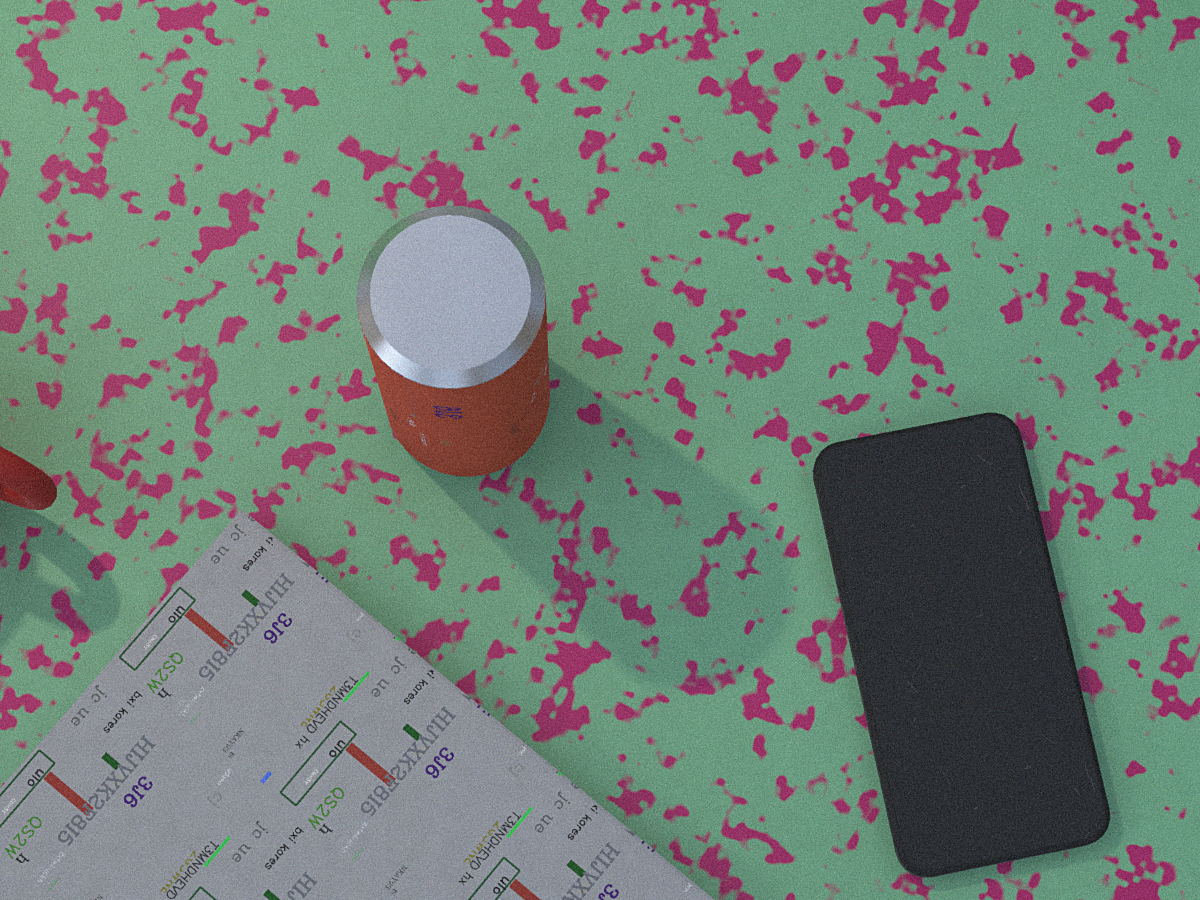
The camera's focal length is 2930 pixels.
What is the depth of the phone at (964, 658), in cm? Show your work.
True size: about 14.1 cm
Endpoints: (913, 427), (1009, 861)
Size in the image = sqrt((1009 - 913)^2 + (861 - 427)^2) = 444 px
Distance from the camera = focal length * true size / size in the image = 2930 * 14.1 / 444 = 93.0 cm
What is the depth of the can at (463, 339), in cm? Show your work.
True size: about 5.1 cm
Endpoints: (373, 366), (546, 315)
Size in the image = sqrt((546 - 373)^2 + (366 - 315)^2) = 180 px
Distance from the camera = focal length * true size / size in the image = 2930 * 5.1 / 180 = 83.0 cm
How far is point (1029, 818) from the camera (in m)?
0.915
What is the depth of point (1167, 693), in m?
0.931
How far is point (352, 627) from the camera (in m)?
0.914
